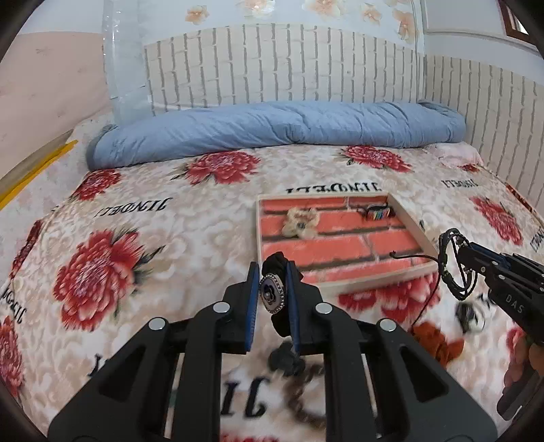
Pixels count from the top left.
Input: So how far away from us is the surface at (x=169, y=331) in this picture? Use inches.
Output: Maybe 2.4 in.
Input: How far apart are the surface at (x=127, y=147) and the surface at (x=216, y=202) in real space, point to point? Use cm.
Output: Around 58.2 cm.
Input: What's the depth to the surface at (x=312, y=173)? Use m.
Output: I'd say 0.607 m.
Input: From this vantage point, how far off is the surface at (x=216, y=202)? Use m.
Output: It's 0.492 m away.
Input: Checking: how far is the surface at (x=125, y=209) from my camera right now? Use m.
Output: Its depth is about 0.482 m.
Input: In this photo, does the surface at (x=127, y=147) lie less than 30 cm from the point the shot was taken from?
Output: no
